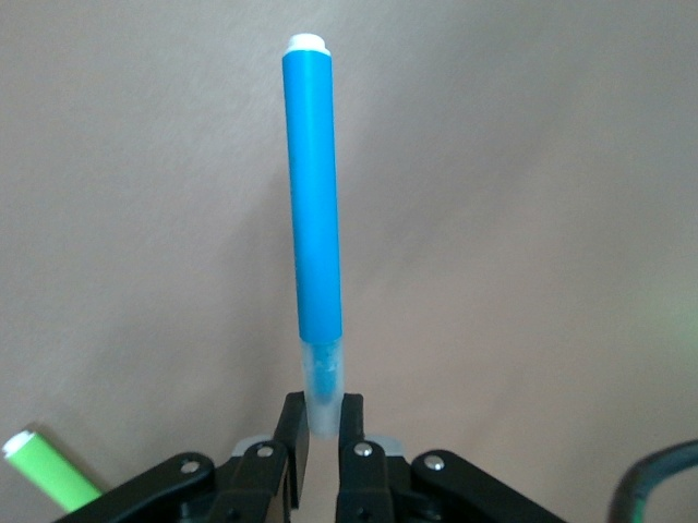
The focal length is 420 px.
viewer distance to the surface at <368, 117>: 10 inches
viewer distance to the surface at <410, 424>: 11 inches
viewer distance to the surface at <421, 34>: 10 inches
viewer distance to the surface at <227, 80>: 9 inches
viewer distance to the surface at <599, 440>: 13 inches
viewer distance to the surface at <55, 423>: 9 inches
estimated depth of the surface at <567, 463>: 13 inches
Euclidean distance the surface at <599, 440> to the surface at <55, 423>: 15 inches
